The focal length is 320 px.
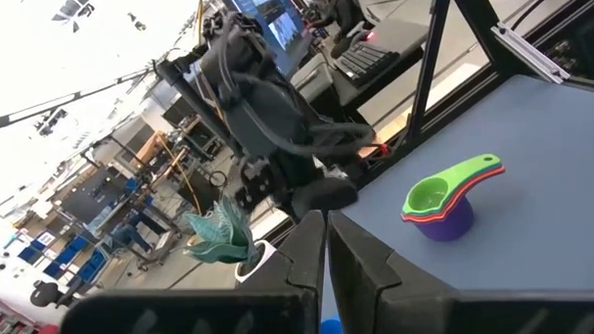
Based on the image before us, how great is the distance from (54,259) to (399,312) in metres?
5.896

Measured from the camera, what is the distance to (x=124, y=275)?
15.943 feet

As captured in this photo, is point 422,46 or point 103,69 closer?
point 422,46

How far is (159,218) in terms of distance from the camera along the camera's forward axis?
453.1 centimetres

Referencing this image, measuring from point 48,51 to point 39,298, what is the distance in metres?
3.362

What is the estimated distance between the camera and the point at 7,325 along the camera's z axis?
4194 millimetres

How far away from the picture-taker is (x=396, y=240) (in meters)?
0.513

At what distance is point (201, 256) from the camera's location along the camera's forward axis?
1.855 ft

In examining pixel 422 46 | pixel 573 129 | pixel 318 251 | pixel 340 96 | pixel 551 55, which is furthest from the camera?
pixel 340 96

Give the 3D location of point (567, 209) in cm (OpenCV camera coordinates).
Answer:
(31.1, 4.9, 36.2)

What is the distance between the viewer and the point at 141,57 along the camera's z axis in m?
4.332

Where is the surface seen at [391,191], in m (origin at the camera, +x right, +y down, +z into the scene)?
(0.184, 0.048, 0.614)

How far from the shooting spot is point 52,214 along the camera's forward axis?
14.656ft

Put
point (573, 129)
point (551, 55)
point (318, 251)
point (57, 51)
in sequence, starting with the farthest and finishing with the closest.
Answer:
point (57, 51)
point (551, 55)
point (573, 129)
point (318, 251)

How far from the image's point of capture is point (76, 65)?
384.8 cm

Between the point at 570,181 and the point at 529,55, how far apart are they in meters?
0.270

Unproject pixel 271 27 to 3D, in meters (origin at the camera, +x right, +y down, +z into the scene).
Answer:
(-0.082, -0.444, 1.011)

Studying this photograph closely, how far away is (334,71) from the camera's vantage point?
4.372ft

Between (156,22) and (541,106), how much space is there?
471.3 centimetres

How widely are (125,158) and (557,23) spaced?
16.087 feet

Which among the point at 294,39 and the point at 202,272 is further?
the point at 202,272

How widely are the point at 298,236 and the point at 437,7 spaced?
0.622 metres

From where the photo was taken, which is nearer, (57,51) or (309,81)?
(309,81)
